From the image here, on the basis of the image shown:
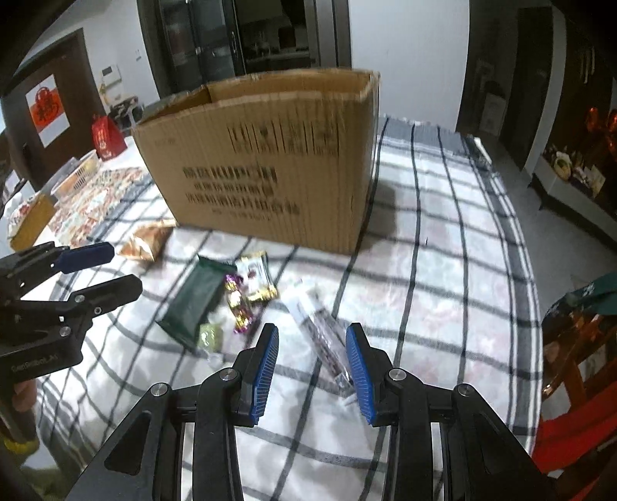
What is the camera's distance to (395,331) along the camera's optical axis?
0.185m

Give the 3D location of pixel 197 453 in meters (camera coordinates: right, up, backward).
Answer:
(-0.028, -0.046, -0.040)

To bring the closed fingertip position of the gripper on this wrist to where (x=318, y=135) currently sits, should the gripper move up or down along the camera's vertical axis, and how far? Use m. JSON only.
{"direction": "up", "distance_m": 0.119}

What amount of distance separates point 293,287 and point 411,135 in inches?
16.28

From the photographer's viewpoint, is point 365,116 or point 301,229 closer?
point 365,116

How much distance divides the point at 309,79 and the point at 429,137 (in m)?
0.318

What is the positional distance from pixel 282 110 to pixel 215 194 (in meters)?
0.117

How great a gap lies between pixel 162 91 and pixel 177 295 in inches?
84.12

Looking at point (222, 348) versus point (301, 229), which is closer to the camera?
point (222, 348)

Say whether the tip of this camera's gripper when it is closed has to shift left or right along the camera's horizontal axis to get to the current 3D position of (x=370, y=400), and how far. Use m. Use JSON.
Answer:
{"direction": "right", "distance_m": 0.017}

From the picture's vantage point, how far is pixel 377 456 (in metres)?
0.126

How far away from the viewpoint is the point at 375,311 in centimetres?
19.7

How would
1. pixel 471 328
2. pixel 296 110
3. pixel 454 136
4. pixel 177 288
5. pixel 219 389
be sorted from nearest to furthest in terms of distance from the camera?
pixel 219 389 < pixel 296 110 < pixel 471 328 < pixel 177 288 < pixel 454 136

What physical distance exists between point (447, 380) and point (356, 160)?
18.1cm

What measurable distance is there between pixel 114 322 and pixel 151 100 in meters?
2.226

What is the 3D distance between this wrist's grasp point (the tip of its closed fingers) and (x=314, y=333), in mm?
51

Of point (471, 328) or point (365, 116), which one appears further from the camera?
point (471, 328)

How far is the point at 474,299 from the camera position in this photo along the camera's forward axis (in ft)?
0.626

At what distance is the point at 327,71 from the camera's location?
0.201m

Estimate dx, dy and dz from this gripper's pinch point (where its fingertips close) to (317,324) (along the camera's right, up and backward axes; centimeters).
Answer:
(0.3, -0.8, -4.9)

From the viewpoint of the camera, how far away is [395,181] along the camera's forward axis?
30.5cm

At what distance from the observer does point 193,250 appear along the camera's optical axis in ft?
0.846

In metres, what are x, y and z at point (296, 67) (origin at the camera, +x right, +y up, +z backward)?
(-0.210, 2.704, -2.402)

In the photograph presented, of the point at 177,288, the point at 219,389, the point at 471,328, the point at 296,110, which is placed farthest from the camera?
the point at 177,288

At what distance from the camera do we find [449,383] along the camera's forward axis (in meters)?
0.151

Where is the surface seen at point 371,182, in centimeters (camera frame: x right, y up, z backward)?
(8.2, 11.3, -30.5)

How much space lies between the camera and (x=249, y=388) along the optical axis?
71mm
